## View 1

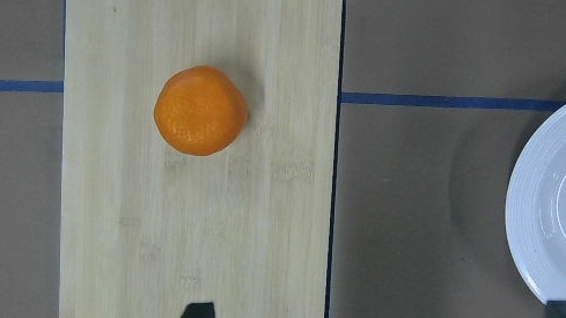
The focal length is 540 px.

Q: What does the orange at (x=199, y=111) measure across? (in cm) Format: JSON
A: {"value_cm": 7.0}
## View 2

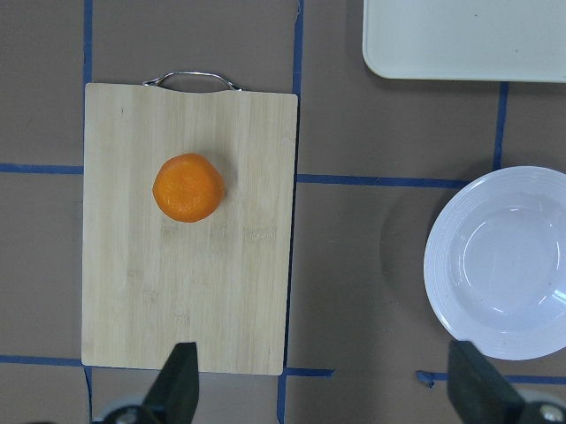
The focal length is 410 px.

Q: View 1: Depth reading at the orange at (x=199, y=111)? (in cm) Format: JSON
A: {"value_cm": 41.4}
